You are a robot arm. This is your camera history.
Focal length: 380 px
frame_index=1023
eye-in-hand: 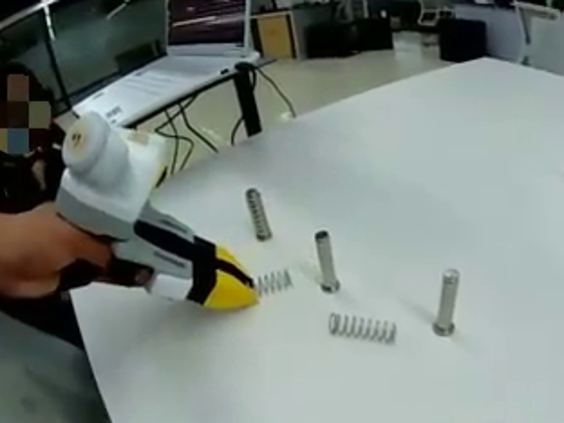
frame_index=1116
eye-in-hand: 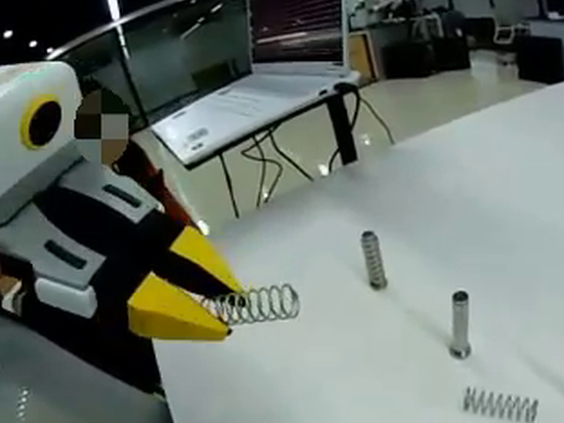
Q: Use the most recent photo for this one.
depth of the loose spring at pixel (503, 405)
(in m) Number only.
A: 0.20
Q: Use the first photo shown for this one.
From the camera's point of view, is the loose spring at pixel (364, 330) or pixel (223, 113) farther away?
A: pixel (223, 113)
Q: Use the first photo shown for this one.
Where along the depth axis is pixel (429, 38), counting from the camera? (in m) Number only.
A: 4.73
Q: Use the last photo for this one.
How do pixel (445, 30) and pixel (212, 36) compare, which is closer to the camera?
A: pixel (445, 30)
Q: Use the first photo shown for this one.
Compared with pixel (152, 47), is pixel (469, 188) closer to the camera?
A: yep
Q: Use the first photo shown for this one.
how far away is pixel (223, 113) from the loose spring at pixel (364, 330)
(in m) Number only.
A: 3.47
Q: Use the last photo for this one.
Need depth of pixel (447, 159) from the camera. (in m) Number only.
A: 0.54
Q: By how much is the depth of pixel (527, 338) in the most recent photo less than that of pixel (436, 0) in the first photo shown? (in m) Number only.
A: 4.50
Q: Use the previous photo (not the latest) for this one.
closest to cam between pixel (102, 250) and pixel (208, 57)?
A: pixel (102, 250)
